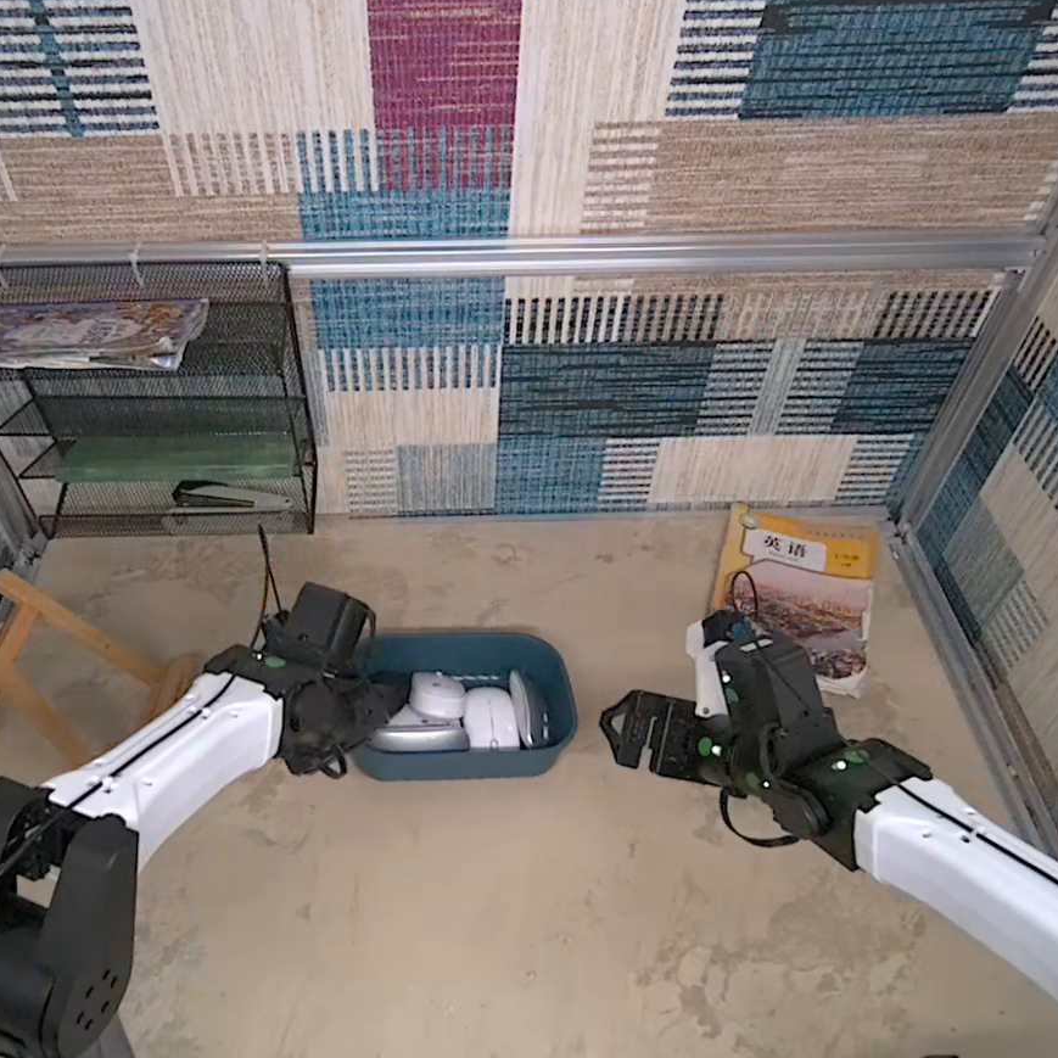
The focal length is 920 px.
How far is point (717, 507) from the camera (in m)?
1.255
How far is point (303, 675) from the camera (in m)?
0.670
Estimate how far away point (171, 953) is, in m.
0.878
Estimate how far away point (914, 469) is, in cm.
119.8
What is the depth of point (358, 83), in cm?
83.3
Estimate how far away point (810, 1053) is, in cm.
81.8
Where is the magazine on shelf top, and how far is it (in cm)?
(67, 326), 91.8 cm
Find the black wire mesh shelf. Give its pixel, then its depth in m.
(218, 442), 1.138 m
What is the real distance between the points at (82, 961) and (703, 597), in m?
0.862
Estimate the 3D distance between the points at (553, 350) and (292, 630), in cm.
52.6
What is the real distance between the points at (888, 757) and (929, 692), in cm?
51.8
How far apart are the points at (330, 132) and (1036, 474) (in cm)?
82.4
